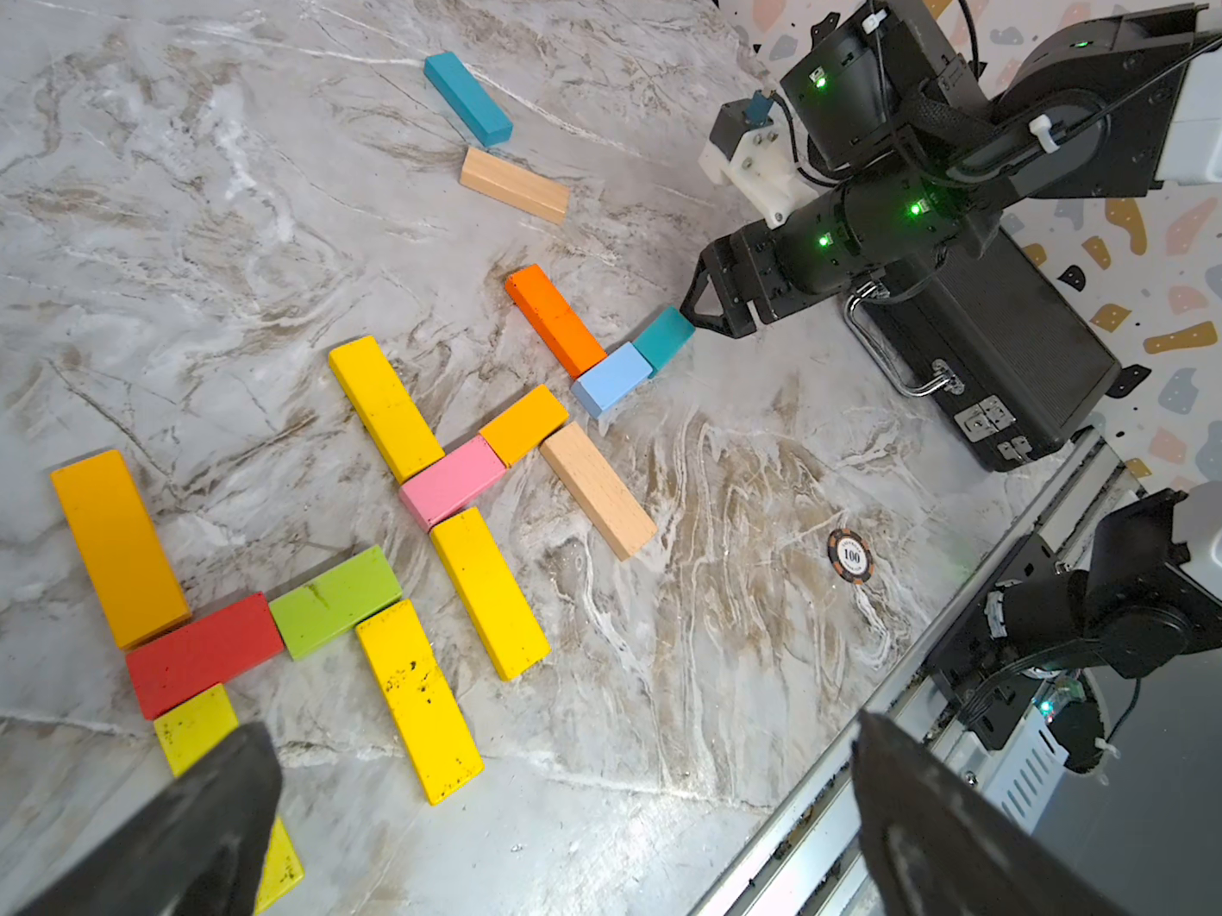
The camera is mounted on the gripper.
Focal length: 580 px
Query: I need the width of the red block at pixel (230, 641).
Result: 1.2 inches
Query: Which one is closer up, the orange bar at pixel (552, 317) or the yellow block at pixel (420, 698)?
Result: the yellow block
